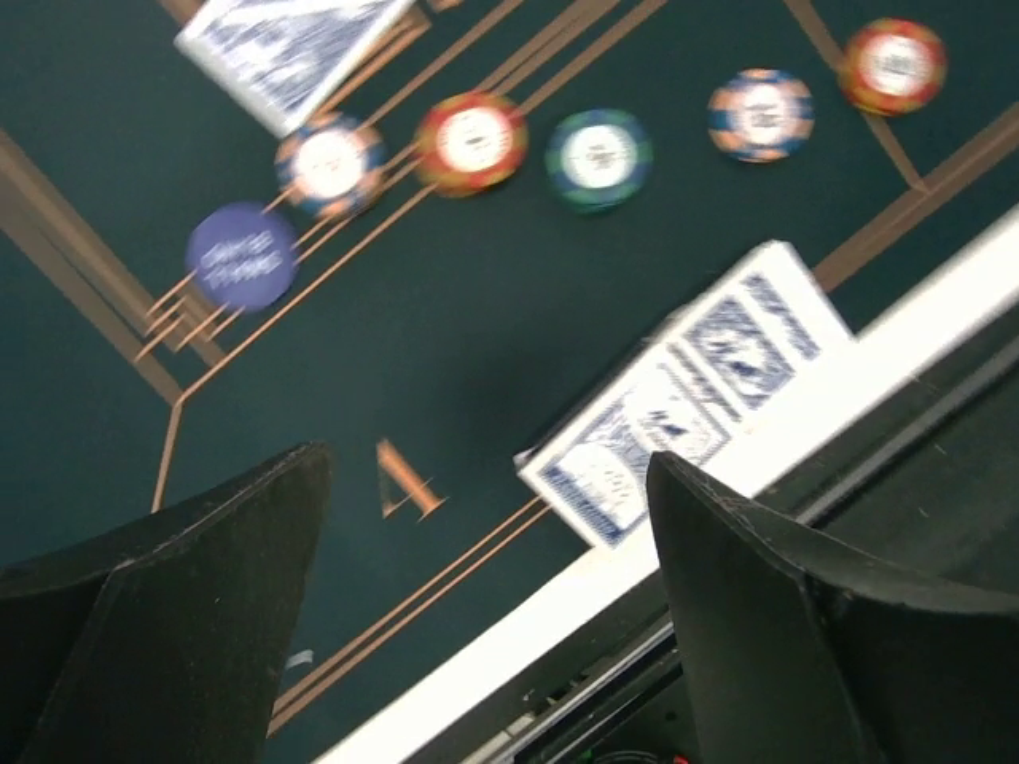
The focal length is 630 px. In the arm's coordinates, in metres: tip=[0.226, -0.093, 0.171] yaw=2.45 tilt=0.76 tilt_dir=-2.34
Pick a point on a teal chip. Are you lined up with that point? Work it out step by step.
Teal chip: pixel (599, 155)
Where the gripper would land, going straight down: (479, 381)
Error right in the image: about 0.051 m
Error up in the image: about 0.101 m
Image right, in the arm's axes = (cos(yaw), sin(yaw)) = (cos(2.45), sin(2.45)) = (-0.770, 0.638)
Image up, in the arm's axes = (-sin(yaw), cos(yaw)) = (-0.638, -0.770)
Move = error right * image right + error up * image up = 0.051 * (-0.770, 0.638) + 0.101 * (-0.638, -0.770) = (-0.104, -0.045) m
Goal = tip + move = (0.226, -0.093) + (-0.104, -0.045) = (0.122, -0.138) m
Distance to move = sqrt((-0.104)^2 + (-0.045)^2) = 0.113 m
Lined up (within 0.02 m)? 0.113 >= 0.02, so no
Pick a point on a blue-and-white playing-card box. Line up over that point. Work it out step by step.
Blue-and-white playing-card box: pixel (730, 354)
Where the gripper would land, going straight down: (479, 381)
Error right in the image: about 0.119 m
Error up in the image: about 0.014 m
Image right, in the arm's axes = (cos(yaw), sin(yaw)) = (cos(2.45), sin(2.45)) = (-0.770, 0.638)
Image up, in the arm's axes = (-sin(yaw), cos(yaw)) = (-0.638, -0.770)
Move = error right * image right + error up * image up = 0.119 * (-0.770, 0.638) + 0.014 * (-0.638, -0.770) = (-0.101, 0.065) m
Goal = tip + move = (0.226, -0.093) + (-0.101, 0.065) = (0.125, -0.028) m
Distance to move = sqrt((-0.101)^2 + 0.065^2) = 0.120 m
Lined up before the move (within 0.02 m)? 0.120 >= 0.02, so no
